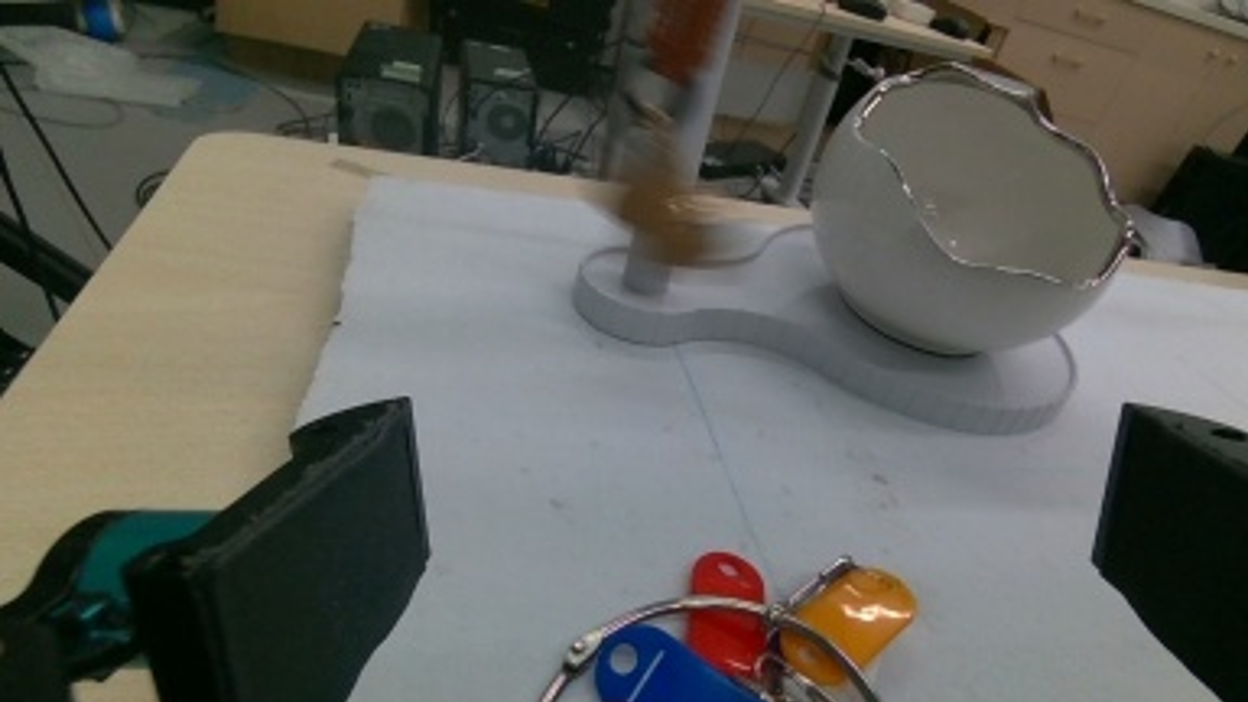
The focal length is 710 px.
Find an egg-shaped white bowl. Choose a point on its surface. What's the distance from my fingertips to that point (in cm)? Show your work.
Where the fingertips would meet: pixel (749, 436), depth ≈ 11.4 cm
Egg-shaped white bowl: pixel (973, 229), depth ≈ 36.3 cm
Forward = object depth − fingertip depth = 36.3 − 11.4 = 24.9 cm
Right of the fingertips ≈ 13.7 cm
Down from the fingertips ≈ -9.0 cm
Straight-line distance = √(forward² + right² + down²) = √(24.9² + 13.7² + (-9.0)²) = 29.8 cm
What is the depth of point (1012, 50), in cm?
252.0
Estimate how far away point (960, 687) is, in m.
0.20
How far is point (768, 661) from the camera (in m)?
0.18
